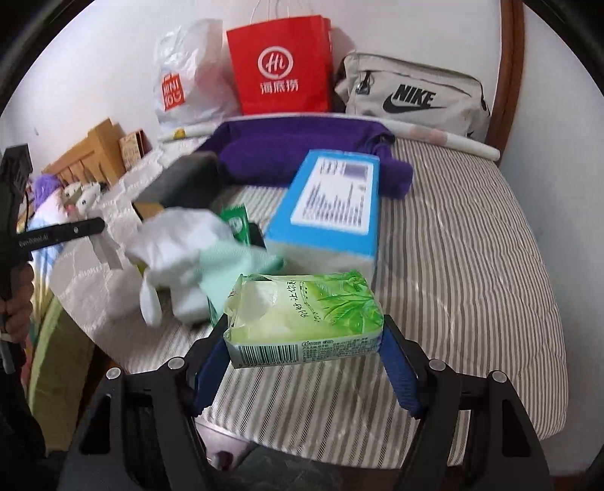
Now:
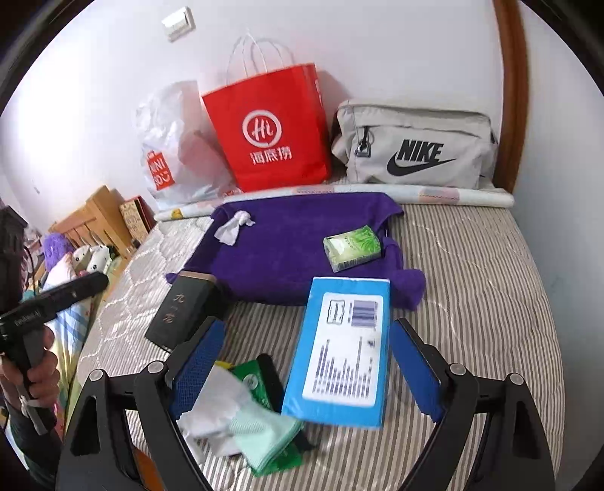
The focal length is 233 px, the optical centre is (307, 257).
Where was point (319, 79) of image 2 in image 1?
[332, 32]
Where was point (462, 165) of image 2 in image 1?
[451, 114]
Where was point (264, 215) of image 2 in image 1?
[266, 131]
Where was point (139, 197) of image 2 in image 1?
[140, 131]
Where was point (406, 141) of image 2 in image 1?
[402, 85]
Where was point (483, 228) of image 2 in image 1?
[468, 166]
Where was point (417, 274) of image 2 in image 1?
[405, 163]
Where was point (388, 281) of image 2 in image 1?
[378, 158]
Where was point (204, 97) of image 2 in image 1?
[228, 32]
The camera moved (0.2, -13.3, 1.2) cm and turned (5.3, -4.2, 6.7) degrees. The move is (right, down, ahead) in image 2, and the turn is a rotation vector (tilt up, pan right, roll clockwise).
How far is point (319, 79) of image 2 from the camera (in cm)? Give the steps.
In image 1: (332, 32)
Lens distortion: too large to triangulate
Depth ≈ 41.9 cm
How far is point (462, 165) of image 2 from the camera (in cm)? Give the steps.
In image 1: (451, 114)
Lens distortion: too large to triangulate
Depth ≈ 35.1 cm
